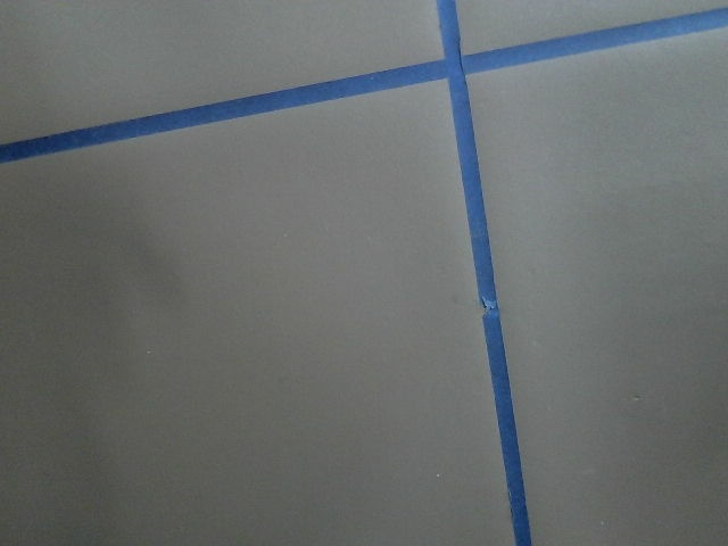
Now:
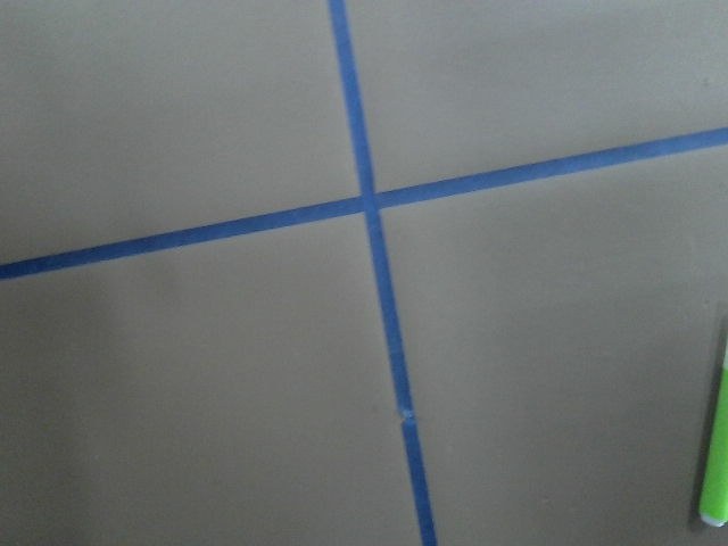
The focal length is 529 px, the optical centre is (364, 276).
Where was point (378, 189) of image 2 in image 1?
[464, 51]
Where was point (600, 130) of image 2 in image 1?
out of view
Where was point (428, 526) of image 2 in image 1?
[508, 426]
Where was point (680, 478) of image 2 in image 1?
out of view
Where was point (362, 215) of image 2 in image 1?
[445, 81]
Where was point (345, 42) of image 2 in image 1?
out of view
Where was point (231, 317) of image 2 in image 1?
[298, 199]
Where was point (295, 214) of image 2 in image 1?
[370, 80]
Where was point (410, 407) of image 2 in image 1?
[493, 298]
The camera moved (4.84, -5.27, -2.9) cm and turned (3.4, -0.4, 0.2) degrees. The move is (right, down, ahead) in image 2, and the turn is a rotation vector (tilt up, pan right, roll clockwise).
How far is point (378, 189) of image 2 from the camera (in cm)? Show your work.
Same point in image 1: (464, 51)
Lens distortion: small
With the camera's turn undone = (464, 51) rotated by (-3.4, 0.4, -0.2) degrees = (465, 87)
Parallax in y = 87 − 189 = -102 px
Pixels from centre = 87 − 276 = -189 px
Depth = (focal length × move down − pixels from centre × move ahead) ÷ parallax = (529 × (-5.27) − (-189) × (-2.9)) ÷ (-102) = (-2787.83 − 548.1) ÷ (-102) = -3335.93 ÷ (-102) = 32.7 cm
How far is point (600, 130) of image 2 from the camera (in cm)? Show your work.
Same point in image 1: out of view, so can't triangulate
Estimated depth ≈ 31.8 cm
